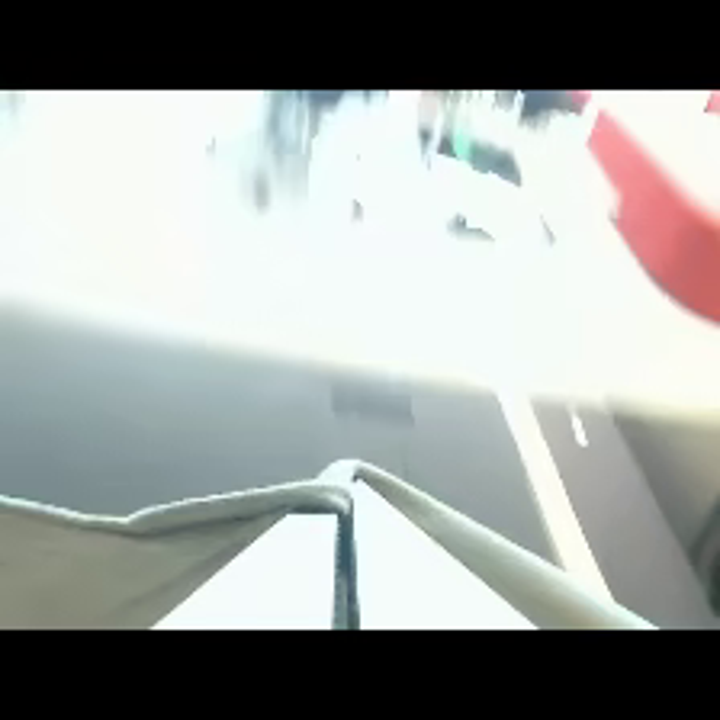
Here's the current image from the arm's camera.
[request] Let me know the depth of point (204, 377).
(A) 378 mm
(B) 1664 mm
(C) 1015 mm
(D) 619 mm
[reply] C
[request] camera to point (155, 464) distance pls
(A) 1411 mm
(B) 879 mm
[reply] B
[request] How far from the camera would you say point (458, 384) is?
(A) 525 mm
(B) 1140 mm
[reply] B
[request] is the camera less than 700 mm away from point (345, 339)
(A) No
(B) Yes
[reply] A
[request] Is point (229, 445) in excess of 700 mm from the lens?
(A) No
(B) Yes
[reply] B
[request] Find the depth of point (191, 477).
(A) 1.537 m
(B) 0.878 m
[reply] B
